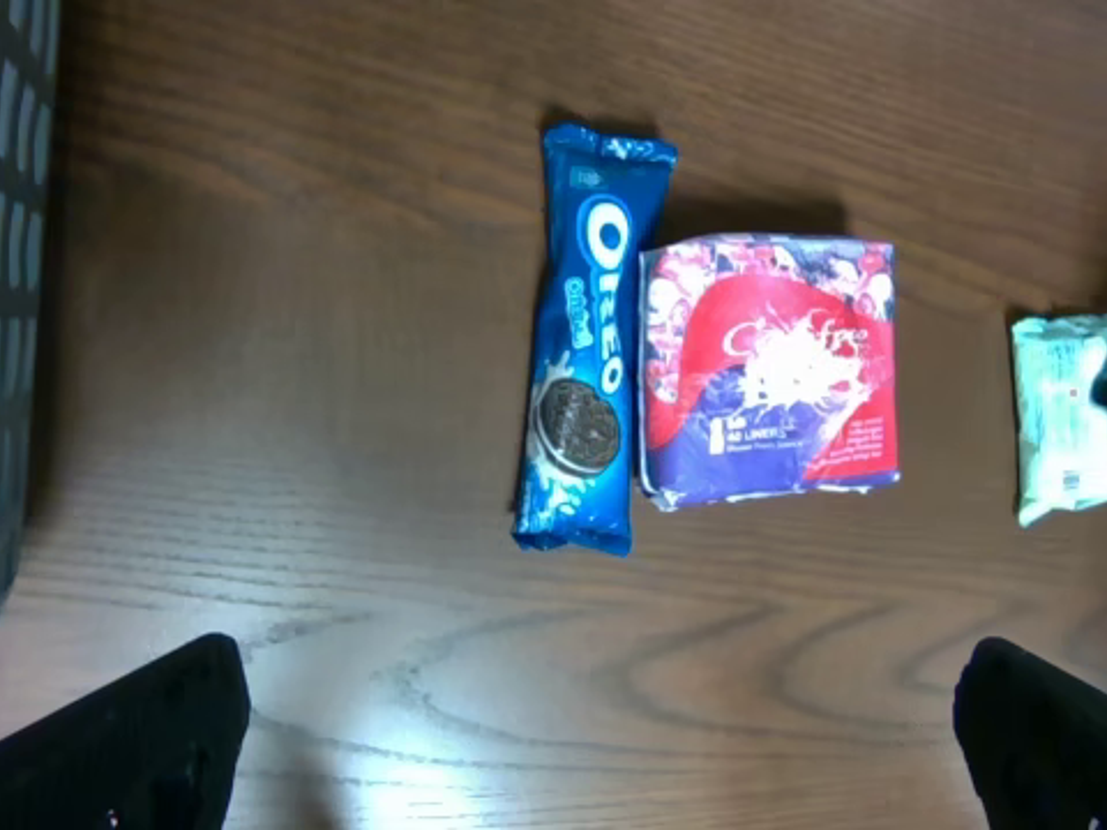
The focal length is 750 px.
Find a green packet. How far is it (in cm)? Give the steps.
Pixel: (1075, 349)
Opposite edges: (1073, 316), (1080, 507)
Apparent size = √((1080 - 1073)² + (507 - 316)²) = 191 px
Real size ≈ 12.0 cm
Distance = focal length · real size / apparent size = 750 · 12.0 / 191 = 47.1 cm
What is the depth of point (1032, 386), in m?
0.455
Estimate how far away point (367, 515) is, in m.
0.345
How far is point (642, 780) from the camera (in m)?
0.407
